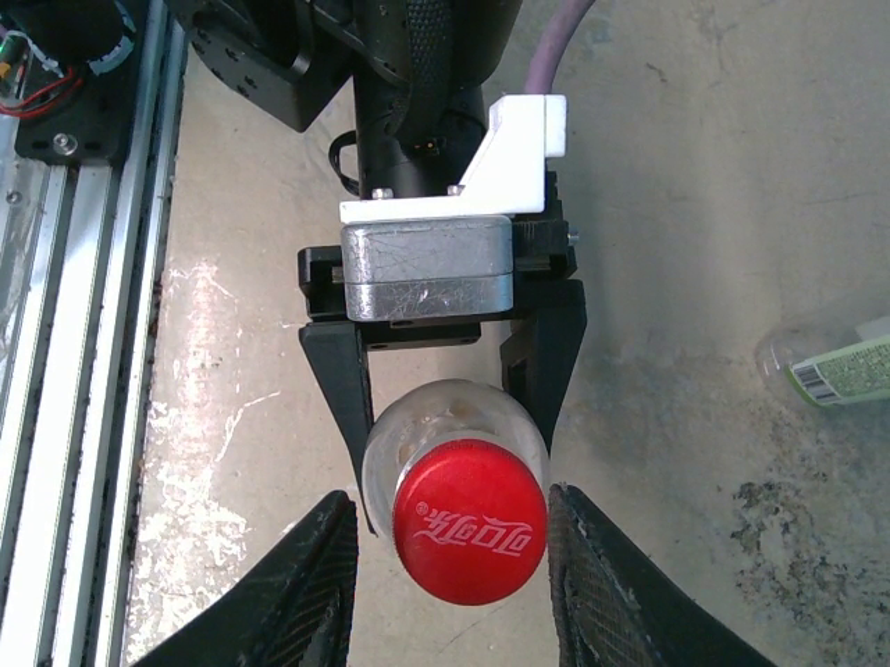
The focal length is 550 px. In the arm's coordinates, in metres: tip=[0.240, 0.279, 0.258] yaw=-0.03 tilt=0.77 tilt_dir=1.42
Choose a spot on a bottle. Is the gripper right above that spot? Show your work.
Bottle: pixel (455, 457)
Going straight down, the gripper lands at: (451, 514)
Offset right in the picture ≈ 0.001 m
Offset up in the picture ≈ 0.010 m
Picture right, in the arm's axes = (cos(yaw), sin(yaw)) = (cos(-0.03), sin(-0.03)) = (1.000, -0.030)
Picture up, in the arm's axes = (-sin(yaw), cos(yaw)) = (0.030, 1.000)
Move = offset right · picture right + offset up · picture up = 0.001 · (1.000, -0.030) + 0.010 · (0.030, 1.000) = (0.001, 0.010) m
Target = tip + move = (0.240, 0.279) + (0.001, 0.010) = (0.241, 0.289) m
Distance to move = √(0.001² + 0.010²) = 0.010 m
Lined up (within 0.02 m)? 0.010 < 0.02, so yes
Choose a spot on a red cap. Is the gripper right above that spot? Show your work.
Red cap: pixel (470, 507)
Going straight down, the gripper lands at: (451, 514)
Offset right in the picture ≈ 0.004 m
Offset up in the picture ≈ 0.001 m
Picture right, in the arm's axes = (cos(yaw), sin(yaw)) = (cos(-0.03), sin(-0.03)) = (1.000, -0.030)
Picture up, in the arm's axes = (-sin(yaw), cos(yaw)) = (0.030, 1.000)
Move = offset right · picture right + offset up · picture up = 0.004 · (1.000, -0.030) + 0.001 · (0.030, 1.000) = (0.004, 0.001) m
Target = tip + move = (0.240, 0.279) + (0.004, 0.001) = (0.244, 0.280) m
Distance to move = √(0.004² + 0.001²) = 0.004 m
Lined up (within 0.02 m)? 0.004 < 0.02, so yes
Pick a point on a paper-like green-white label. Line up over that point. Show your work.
Paper-like green-white label: pixel (851, 374)
Going straight down, the gripper lands at: (451, 514)
Offset right in the picture ≈ 0.242 m
Offset up in the picture ≈ 0.062 m
Picture right, in the arm's axes = (cos(yaw), sin(yaw)) = (cos(-0.03), sin(-0.03)) = (1.000, -0.030)
Picture up, in the arm's axes = (-sin(yaw), cos(yaw)) = (0.030, 1.000)
Move = offset right · picture right + offset up · picture up = 0.242 · (1.000, -0.030) + 0.062 · (0.030, 1.000) = (0.244, 0.055) m
Target = tip + move = (0.240, 0.279) + (0.244, 0.055) = (0.484, 0.334) m
Distance to move = √(0.244² + 0.055²) = 0.250 m
Already lined up (within 0.02 m)? 0.250 ≥ 0.02, so no
